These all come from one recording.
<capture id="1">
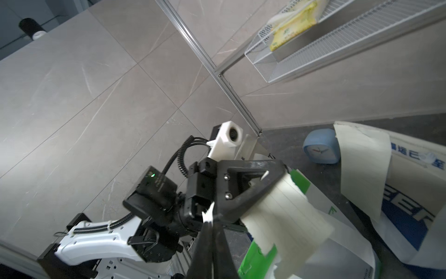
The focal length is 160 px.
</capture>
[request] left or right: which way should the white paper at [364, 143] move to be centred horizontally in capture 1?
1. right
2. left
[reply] 2
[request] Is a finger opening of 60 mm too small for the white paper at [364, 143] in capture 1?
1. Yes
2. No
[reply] 1
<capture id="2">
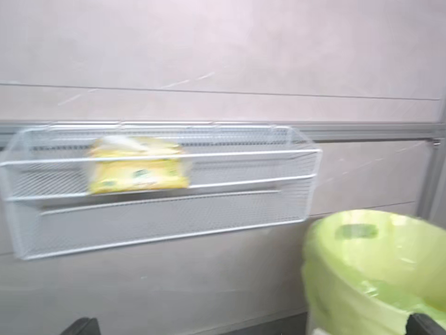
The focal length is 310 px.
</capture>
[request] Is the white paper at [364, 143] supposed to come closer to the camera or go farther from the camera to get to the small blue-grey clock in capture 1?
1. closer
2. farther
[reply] 2
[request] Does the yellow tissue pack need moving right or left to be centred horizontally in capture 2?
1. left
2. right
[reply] 2
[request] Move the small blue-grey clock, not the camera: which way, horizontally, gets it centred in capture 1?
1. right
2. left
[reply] 2
